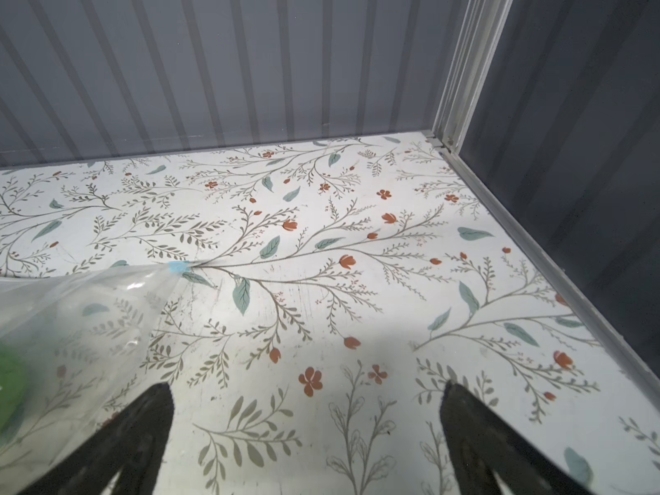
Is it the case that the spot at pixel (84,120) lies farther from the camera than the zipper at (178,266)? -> yes
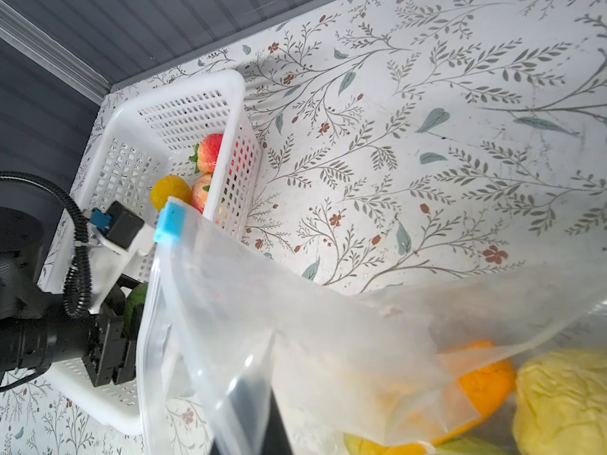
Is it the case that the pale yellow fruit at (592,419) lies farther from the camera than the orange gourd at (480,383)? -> no
